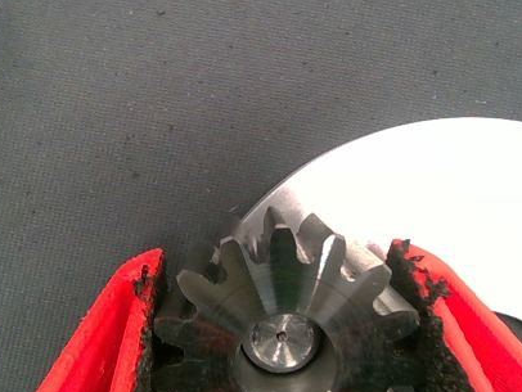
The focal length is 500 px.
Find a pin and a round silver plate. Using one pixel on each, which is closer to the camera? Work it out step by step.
Pin: at (278, 345), depth ≈ 7.8 cm
Round silver plate: at (459, 206), depth ≈ 11.0 cm
Depths: 7.8 < 11.0
Answer: pin
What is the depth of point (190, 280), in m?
0.078
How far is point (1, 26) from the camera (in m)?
0.121
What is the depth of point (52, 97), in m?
0.120
